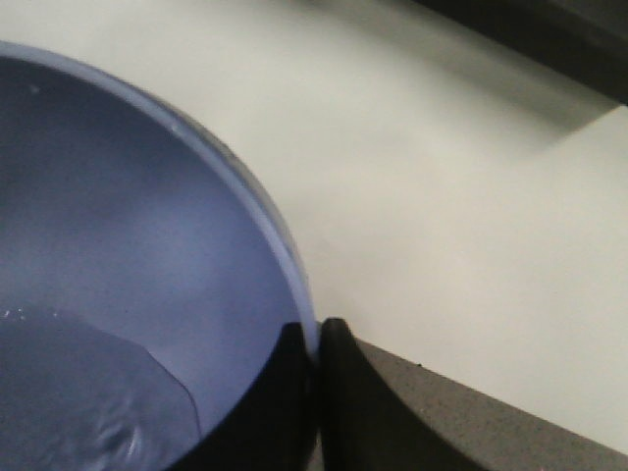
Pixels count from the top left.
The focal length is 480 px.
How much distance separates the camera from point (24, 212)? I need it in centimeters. 17.2 cm
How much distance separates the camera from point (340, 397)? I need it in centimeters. 8.1 cm
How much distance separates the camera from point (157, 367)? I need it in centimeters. 17.8 cm
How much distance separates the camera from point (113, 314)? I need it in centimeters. 18.0 cm
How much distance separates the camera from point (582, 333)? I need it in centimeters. 42.5 cm
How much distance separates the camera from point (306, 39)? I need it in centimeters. 28.2 cm
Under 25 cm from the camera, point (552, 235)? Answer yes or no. no
